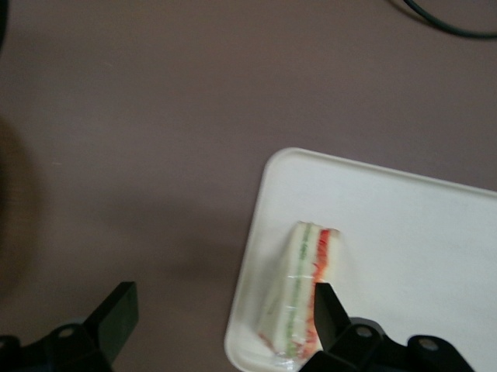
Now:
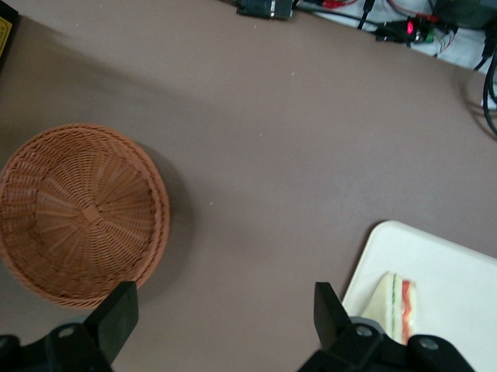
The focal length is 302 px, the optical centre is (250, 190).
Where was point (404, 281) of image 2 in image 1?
[322, 231]
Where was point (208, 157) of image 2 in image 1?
[46, 102]
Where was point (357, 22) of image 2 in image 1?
out of view
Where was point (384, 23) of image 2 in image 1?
out of view
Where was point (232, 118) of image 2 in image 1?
[70, 46]
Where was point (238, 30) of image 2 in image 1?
out of view
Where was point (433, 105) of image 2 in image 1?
out of view
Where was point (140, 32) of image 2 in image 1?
out of view
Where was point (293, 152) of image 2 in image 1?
[153, 78]
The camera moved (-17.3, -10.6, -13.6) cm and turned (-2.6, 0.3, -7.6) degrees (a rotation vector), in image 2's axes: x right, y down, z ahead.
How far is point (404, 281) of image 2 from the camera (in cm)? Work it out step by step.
Match in image 1: (322, 231)
Lens distortion: small
With the camera's turn undone = (322, 231) rotated by (2.6, -0.3, 7.6) degrees = (315, 226)
Disparity in x = 315 - 404 = -89 px
Pixels from centre = 315 - 250 = 65 px
Depth = (focal length · move right - pixels from centre · move ahead) / disparity = (302 · (-17.3) - 65 · (-13.6)) / (-89) = (-5224.6 - (-884)) / (-89) = -4340.6 / (-89) = 48.8 cm
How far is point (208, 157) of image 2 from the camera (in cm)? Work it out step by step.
Match in image 1: (46, 102)
Lens distortion: small
With the camera's turn undone = (46, 102) rotated by (2.6, -0.3, 7.6) degrees = (55, 60)
Disparity in x = 55 - 208 = -153 px
Pixels from centre = 55 - 250 = -195 px
Depth = (focal length · move right - pixels from centre · move ahead) / disparity = (302 · (-17.3) - (-195) · (-13.6)) / (-153) = (-5224.6 - 2652) / (-153) = -7876.6 / (-153) = 51.5 cm
